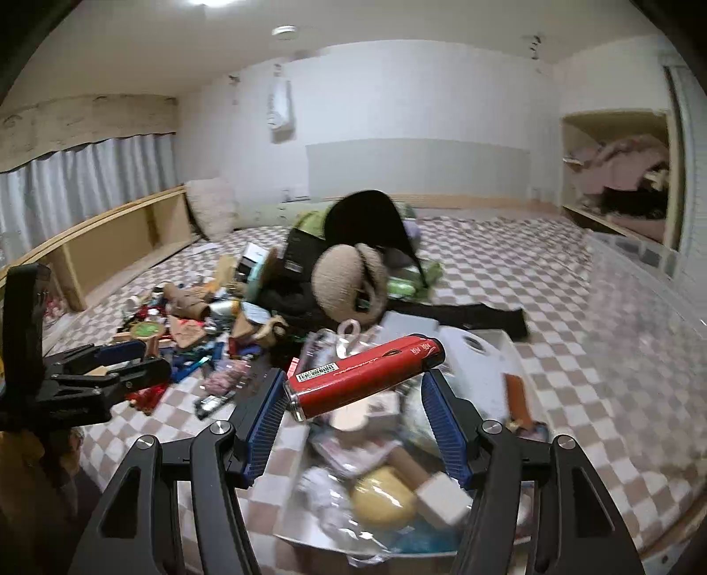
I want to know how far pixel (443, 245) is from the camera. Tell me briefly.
87.4 cm from the camera.

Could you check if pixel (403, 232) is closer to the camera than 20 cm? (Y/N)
N

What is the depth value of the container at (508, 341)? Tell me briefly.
Roughly 36.0 cm.

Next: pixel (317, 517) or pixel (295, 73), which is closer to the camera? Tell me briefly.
Pixel (317, 517), I think.

